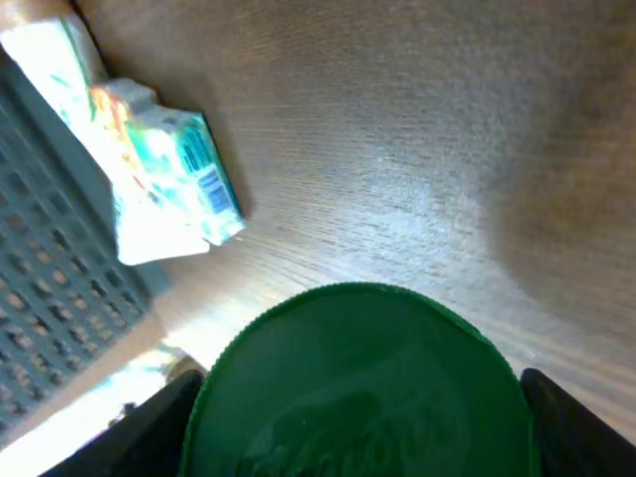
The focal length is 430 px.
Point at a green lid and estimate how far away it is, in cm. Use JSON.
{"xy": [362, 386], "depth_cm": 7.5}
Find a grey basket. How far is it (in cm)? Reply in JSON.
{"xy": [40, 300], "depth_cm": 48.3}
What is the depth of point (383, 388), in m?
0.07
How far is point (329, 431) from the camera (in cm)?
7.1
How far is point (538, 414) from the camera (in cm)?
7.7
